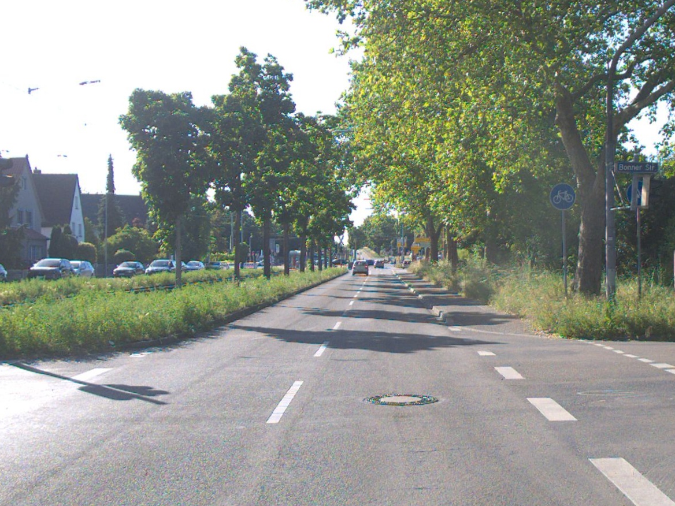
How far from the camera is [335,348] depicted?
626 inches

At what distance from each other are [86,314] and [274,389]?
19.5 feet

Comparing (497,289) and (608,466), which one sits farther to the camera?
(497,289)

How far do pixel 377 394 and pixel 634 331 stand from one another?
27.8ft

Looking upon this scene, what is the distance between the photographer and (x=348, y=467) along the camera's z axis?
6.66 m

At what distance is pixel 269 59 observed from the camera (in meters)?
44.8

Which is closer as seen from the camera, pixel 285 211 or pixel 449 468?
pixel 449 468

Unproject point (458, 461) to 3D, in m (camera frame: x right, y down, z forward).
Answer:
(0.89, 1.46, 6.80)

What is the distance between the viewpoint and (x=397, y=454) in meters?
7.11

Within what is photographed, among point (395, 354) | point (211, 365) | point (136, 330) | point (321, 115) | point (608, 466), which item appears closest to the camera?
point (608, 466)

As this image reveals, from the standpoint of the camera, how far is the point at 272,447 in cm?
746

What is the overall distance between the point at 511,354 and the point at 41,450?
8.55m

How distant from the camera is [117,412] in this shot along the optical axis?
9266 mm

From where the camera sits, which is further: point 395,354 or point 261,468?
point 395,354

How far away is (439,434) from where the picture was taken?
7.89 meters

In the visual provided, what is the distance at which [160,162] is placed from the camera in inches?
894

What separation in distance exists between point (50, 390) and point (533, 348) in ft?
26.1

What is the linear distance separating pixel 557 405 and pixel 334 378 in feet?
11.5

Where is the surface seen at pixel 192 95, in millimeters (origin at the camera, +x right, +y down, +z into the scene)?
(-3874, -4027, 25384)

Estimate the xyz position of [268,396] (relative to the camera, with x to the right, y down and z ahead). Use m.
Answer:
(-0.75, 1.49, 10.24)

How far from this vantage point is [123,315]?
16.4 metres

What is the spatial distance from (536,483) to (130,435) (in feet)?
11.7

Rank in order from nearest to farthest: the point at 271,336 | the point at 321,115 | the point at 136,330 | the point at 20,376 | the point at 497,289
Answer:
the point at 20,376
the point at 136,330
the point at 271,336
the point at 497,289
the point at 321,115
